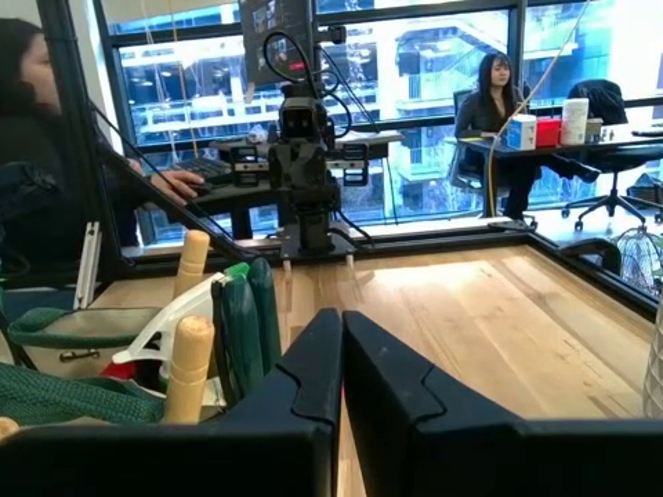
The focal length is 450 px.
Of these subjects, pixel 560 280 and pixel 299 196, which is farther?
pixel 299 196

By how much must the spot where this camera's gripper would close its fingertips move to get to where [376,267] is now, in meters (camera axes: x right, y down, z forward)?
(0.070, 0.012, 0.636)

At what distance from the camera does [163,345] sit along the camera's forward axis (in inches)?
9.69

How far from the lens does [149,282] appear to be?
0.75 meters

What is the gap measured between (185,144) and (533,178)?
99.20 inches

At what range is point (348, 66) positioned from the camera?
345.0 centimetres

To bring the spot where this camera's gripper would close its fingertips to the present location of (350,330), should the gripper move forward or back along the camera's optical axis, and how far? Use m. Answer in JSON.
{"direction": "back", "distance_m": 0.018}

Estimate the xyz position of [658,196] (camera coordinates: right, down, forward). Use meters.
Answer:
(2.309, -0.368, 3.276)

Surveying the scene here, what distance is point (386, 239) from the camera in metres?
0.82

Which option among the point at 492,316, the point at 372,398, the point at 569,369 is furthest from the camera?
the point at 492,316

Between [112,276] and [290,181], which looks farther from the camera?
[112,276]

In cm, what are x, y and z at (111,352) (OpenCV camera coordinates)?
(-14.7, 7.0, 28.7)

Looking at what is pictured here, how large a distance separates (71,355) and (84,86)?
0.55 meters

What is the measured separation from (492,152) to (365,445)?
256.5 centimetres

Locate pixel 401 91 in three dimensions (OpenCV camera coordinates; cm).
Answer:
(53.5, -121.4, 348.3)

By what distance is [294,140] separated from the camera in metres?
0.61

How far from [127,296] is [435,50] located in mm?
3335

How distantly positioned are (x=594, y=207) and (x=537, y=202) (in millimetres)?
386

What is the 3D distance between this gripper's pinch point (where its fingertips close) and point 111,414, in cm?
15.9

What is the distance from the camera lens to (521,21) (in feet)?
10.98

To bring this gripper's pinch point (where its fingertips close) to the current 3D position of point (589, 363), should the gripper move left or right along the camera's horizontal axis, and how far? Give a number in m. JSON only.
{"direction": "right", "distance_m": 0.254}

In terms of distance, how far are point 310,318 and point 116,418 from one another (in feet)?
1.28

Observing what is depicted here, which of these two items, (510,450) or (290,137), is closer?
(510,450)

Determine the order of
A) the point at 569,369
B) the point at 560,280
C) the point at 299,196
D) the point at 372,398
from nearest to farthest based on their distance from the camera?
the point at 372,398 < the point at 569,369 < the point at 560,280 < the point at 299,196

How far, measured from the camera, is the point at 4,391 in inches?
8.38

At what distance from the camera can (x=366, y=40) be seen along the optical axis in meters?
3.40

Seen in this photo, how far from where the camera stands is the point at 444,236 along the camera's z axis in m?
0.82
